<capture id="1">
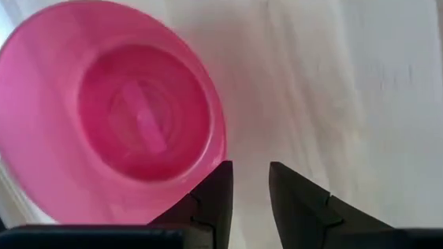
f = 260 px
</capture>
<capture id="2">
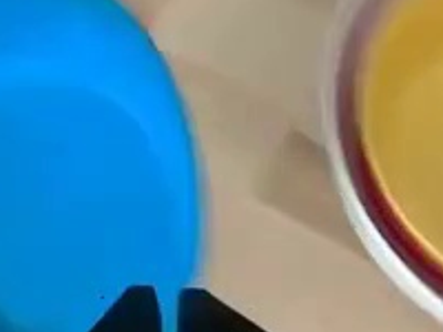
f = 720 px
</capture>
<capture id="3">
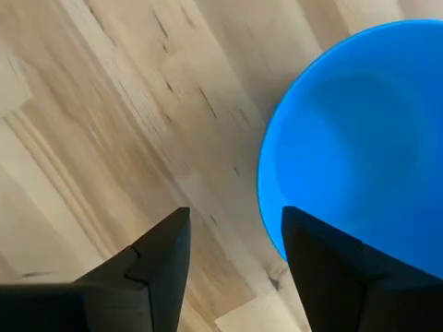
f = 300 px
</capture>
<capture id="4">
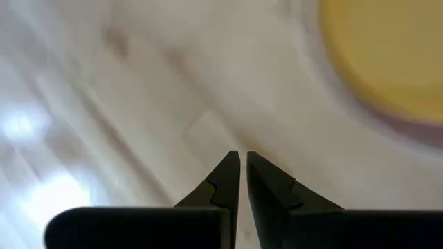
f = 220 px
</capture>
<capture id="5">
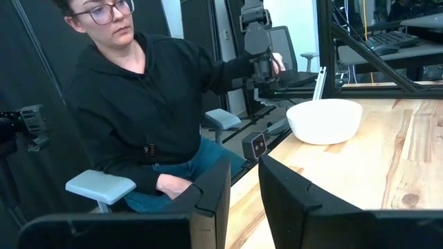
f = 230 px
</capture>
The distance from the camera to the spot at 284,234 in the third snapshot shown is 103mm.
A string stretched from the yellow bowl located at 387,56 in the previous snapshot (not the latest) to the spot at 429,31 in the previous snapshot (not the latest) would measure 24mm.
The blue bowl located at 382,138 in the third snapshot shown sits 172mm from the camera.
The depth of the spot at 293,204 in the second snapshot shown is 277mm.
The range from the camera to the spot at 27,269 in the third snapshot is 177mm.
